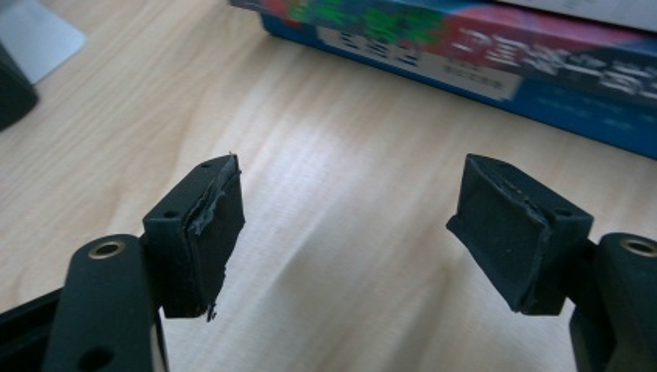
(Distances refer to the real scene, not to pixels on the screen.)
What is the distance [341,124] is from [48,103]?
15.8 centimetres

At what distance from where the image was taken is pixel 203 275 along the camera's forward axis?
74 millimetres

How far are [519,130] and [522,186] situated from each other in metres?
0.06

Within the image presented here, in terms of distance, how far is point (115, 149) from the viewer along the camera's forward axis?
0.15m

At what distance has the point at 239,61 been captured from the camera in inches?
6.62

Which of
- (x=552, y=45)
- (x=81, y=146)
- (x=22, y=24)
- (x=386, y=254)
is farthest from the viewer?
(x=22, y=24)

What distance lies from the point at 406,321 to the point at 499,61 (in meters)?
0.08

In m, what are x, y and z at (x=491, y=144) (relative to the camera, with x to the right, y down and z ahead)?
(0.062, -0.016, 0.127)

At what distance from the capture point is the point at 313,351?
0.348 ft

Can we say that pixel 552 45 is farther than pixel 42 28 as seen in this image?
No

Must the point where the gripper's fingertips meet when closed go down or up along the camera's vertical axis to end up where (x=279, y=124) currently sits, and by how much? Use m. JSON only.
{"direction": "up", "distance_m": 0.029}

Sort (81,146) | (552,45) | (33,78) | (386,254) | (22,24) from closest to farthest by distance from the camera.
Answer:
(552,45)
(386,254)
(81,146)
(33,78)
(22,24)

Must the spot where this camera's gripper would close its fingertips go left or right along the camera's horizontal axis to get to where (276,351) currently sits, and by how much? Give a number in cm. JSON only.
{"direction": "left", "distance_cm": 2.7}

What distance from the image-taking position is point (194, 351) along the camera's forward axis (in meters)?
0.11

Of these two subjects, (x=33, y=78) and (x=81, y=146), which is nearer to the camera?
(x=81, y=146)

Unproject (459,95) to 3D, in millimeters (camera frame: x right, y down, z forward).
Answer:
(54, -37, 138)

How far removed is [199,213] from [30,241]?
0.12 m

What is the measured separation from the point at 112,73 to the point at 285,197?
5.03 inches

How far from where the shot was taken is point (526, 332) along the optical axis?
99 millimetres

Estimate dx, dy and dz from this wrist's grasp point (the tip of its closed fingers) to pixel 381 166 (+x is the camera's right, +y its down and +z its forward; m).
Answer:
(0.011, -0.010, 0.019)

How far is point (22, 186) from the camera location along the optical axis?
0.503 ft

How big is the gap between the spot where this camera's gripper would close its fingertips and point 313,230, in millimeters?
24

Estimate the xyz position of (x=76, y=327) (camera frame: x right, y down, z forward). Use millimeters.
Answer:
(-39, 22, 51)

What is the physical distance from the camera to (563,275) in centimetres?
6.9

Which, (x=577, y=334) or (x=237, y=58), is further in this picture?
(x=237, y=58)

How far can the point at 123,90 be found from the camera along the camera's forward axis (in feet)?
0.56
